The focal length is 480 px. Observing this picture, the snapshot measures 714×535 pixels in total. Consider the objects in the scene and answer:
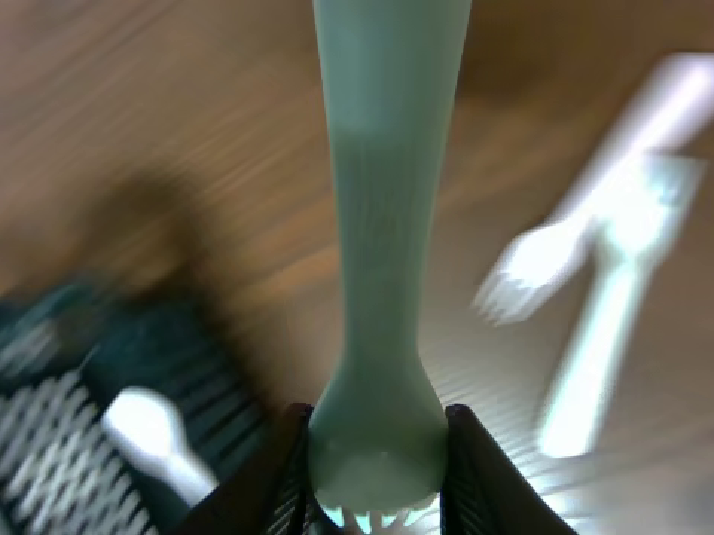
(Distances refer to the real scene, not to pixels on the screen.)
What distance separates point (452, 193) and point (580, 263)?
2.98 inches

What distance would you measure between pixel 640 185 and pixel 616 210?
0.016 m

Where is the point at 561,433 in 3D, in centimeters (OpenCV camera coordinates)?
(11.0, 8.9, 25.4)

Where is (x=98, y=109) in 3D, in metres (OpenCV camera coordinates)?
(-0.168, -0.103, 0.318)

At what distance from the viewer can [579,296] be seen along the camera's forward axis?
0.809 feet

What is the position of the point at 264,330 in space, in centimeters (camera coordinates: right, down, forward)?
(-5.6, 3.9, 29.7)

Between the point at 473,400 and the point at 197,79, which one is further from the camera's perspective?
the point at 197,79

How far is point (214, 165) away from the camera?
0.298 meters

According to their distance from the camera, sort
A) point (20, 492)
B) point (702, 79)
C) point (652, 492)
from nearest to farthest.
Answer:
point (702, 79), point (652, 492), point (20, 492)

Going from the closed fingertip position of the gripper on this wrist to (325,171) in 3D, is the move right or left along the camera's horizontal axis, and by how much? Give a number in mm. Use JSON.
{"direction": "left", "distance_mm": 21}

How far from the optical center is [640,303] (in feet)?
0.783

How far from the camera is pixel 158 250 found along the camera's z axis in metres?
0.314

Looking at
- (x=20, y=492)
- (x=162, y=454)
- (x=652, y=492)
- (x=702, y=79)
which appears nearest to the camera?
(x=702, y=79)

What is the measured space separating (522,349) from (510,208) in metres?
0.076

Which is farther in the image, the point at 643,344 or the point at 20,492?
the point at 20,492

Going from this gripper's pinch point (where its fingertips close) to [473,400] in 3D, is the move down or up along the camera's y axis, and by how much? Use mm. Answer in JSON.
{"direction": "down", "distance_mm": 39}

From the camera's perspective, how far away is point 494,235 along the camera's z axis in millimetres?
256

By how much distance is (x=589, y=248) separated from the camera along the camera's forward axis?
243mm

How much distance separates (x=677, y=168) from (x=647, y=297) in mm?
65

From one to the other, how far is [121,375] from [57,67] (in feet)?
0.682

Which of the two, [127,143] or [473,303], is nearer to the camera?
[473,303]

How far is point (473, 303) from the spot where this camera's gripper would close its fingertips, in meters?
0.178

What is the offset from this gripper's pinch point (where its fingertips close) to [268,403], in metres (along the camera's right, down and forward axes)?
(-0.057, 0.049, 0.205)

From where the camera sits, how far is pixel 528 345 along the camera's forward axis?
0.838ft

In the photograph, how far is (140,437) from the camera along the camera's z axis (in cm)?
31.0

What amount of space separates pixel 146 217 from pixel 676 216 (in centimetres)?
30.4

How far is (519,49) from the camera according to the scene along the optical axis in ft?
0.804
